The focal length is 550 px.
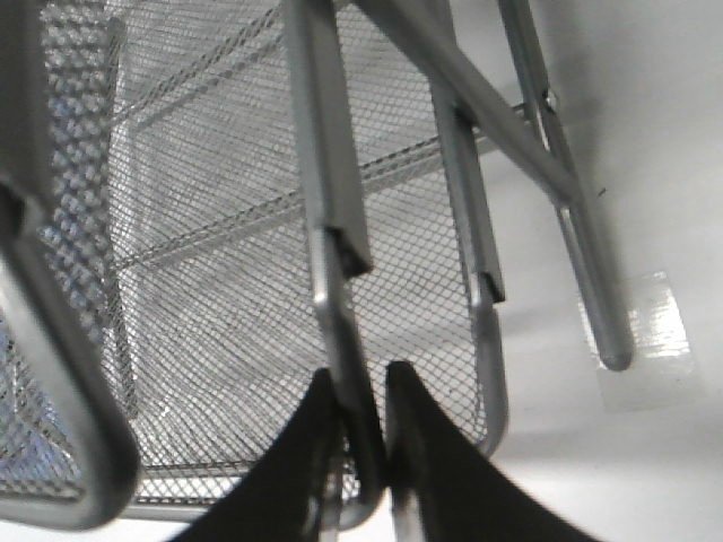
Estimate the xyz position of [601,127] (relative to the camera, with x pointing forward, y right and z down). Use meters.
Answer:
(0.198, 0.086, -0.046)

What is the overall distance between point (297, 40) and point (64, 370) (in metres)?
0.069

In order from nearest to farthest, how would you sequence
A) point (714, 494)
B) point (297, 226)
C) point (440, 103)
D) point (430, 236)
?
point (440, 103)
point (714, 494)
point (430, 236)
point (297, 226)

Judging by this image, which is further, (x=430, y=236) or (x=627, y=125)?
(x=430, y=236)

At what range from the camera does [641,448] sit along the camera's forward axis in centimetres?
18.1

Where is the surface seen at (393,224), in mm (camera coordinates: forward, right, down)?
(243, 16, -15)

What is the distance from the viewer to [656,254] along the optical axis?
184mm

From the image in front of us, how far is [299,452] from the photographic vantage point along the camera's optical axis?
0.080 m

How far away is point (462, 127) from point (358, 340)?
7.6 cm

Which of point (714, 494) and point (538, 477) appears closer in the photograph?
point (714, 494)

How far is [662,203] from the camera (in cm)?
18.4

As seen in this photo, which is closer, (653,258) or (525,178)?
(653,258)

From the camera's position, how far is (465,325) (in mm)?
221

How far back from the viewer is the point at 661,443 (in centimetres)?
17.8

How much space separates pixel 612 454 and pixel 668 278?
6.1 centimetres

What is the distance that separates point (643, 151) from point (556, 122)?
0.030m

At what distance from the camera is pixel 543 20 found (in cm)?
21.5

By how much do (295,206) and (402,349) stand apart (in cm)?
9.1

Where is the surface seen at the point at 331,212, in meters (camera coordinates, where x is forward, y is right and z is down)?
(0.092, -0.004, -0.008)

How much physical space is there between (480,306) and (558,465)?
0.089 m

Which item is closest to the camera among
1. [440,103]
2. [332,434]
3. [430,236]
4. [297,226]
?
[332,434]

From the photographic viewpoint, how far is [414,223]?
0.237 metres

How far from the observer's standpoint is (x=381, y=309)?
0.802 ft
